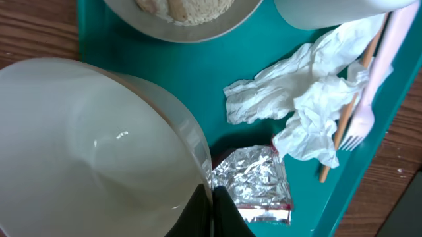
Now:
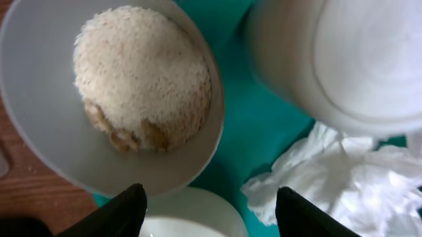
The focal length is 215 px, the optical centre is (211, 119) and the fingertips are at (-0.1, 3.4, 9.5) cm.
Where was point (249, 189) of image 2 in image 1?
[231, 90]
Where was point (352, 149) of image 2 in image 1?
[316, 73]
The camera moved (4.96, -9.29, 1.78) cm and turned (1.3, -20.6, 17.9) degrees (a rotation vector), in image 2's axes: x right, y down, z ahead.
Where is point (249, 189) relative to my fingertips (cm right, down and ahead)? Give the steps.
In image 1: (231, 90)
Lens distortion: small
With the camera's turn undone = (231, 90) rotated by (-1.3, 20.6, -17.9) degrees = (303, 74)
Parallax in y = 74 - 189 = -115 px
Pixels from centre = 74 - 119 = -45 px
Depth = (focal length * move down - pixels from centre * move ahead) / parallax = (215 * (-9.29) - (-45) * 1.78) / (-115) = (-1997.35 - (-80.1)) / (-115) = -1917.25 / (-115) = 16.7 cm
Right of the camera = (x - centre x) * depth / focal length = (249 - 211) * 16.7 / 215 = 3.0 cm
Down from the camera = (y - centre y) * depth / focal length = (189 - 119) * 16.7 / 215 = 5.4 cm
Offset = (right, down, depth) - fingertips = (3.0, 5.4, 16.7) - (-0.1, 3.4, 9.5) = (3.1, 2.0, 7.2) cm
Is that point where the fingertips would close? no
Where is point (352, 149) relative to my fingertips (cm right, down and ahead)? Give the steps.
In image 1: (316, 73)
Lens distortion: small
With the camera's turn undone = (316, 73) rotated by (-1.3, 20.6, -17.9) degrees = (408, 13)
Parallax in y = 13 - 149 = -136 px
Pixels from centre = 13 - 119 = -106 px
Depth = (focal length * move down - pixels from centre * move ahead) / parallax = (215 * (-9.29) - (-106) * 1.78) / (-136) = (-1997.35 - (-188.68)) / (-136) = -1808.67 / (-136) = 13.3 cm
Right of the camera = (x - centre x) * depth / focal length = (352 - 211) * 13.3 / 215 = 8.7 cm
Down from the camera = (y - centre y) * depth / focal length = (149 - 119) * 13.3 / 215 = 1.9 cm
Offset = (right, down, depth) - fingertips = (8.7, 1.9, 13.3) - (-0.1, 3.4, 9.5) = (8.8, -1.5, 3.8) cm
Is that point where the fingertips would close? no
